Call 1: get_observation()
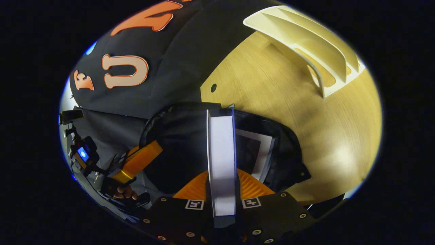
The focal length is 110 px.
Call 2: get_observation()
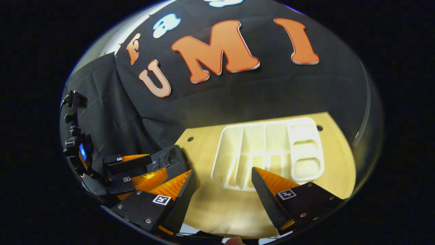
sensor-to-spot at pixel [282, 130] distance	33.5 cm
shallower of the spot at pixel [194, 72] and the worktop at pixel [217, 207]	the worktop at pixel [217, 207]
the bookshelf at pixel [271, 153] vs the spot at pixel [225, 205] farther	the bookshelf at pixel [271, 153]
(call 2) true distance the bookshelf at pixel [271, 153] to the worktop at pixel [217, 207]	33.7 cm
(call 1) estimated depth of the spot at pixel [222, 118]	14.0 cm
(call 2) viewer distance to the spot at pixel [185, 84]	53.2 cm
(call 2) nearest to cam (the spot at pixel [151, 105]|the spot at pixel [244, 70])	the spot at pixel [244, 70]
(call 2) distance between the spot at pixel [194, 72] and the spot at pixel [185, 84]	10.2 cm
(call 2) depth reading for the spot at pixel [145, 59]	43.3 cm
